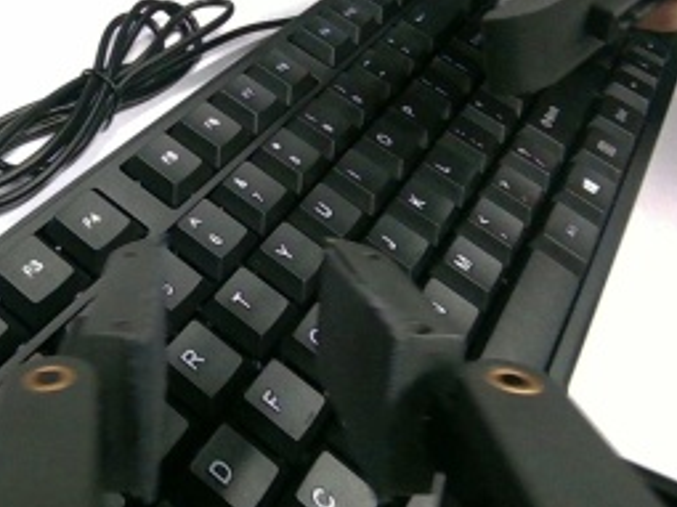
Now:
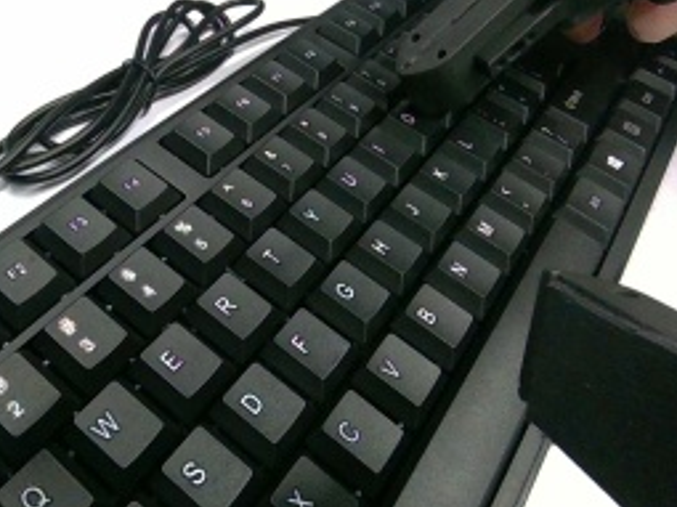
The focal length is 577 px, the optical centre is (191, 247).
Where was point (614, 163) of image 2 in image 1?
[590, 187]
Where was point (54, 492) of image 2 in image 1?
out of view
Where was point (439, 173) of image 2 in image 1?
[416, 201]
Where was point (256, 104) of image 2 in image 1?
[225, 125]
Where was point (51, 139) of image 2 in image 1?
[5, 159]
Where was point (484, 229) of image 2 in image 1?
[462, 263]
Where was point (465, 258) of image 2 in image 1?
[443, 297]
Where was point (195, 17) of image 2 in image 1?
[160, 18]
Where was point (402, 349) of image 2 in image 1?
hidden
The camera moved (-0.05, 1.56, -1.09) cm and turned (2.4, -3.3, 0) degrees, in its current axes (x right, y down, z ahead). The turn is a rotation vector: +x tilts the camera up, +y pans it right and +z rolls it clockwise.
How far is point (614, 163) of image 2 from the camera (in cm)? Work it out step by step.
In image 1: (590, 187)
Lens distortion: small
Without the rotation = (590, 187) rotated by (-2.4, 3.3, 0) degrees = (640, 209)
Disparity in y = 209 - 163 = 46 px
Pixels from centre = 209 - 247 = -38 px
Depth = (focal length * move down - pixels from centre * move ahead) / disparity = (577 * 1.56 - (-38) * (-1.09)) / 46 = (900.12 - 41.42) / 46 = 858.7 / 46 = 18.7 cm
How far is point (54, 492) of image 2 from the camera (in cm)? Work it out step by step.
In image 1: out of view, so can't triangulate
Estimated depth ≈ 10.4 cm
